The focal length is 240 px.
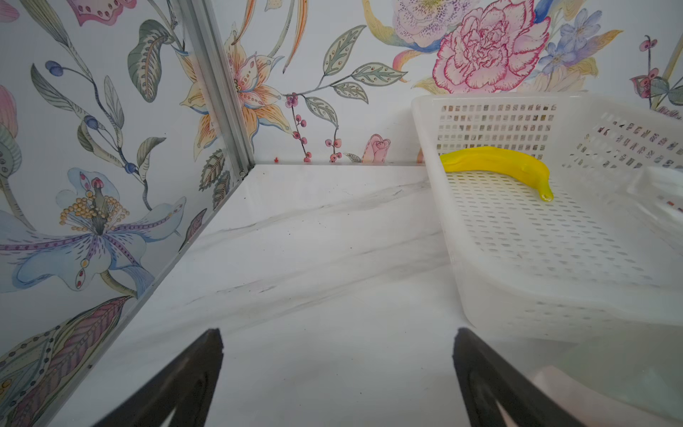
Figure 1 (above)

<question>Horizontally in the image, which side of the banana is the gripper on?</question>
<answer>left</answer>
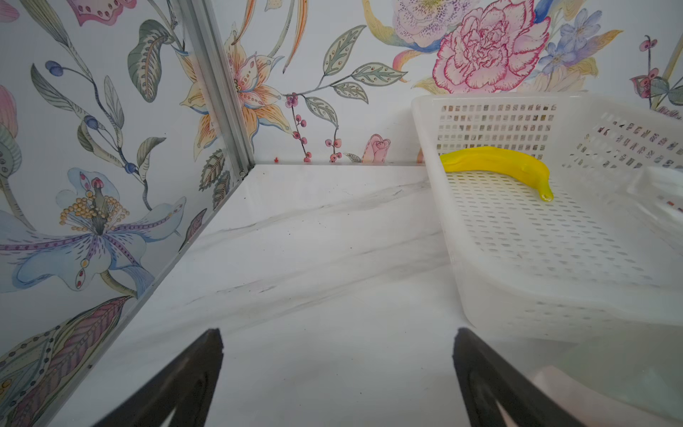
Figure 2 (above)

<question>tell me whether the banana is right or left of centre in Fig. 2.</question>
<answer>right</answer>
